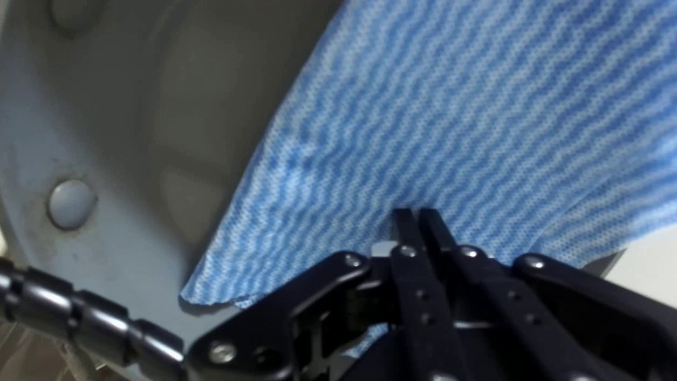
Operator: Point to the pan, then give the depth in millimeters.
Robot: x=115, y=126, 129 mm
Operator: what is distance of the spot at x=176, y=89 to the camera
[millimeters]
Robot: 133
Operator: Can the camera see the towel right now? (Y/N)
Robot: Y.
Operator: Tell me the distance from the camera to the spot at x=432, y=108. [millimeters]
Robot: 137
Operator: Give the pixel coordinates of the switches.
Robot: No switches visible.
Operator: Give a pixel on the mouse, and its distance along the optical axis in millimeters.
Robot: Not in the image.
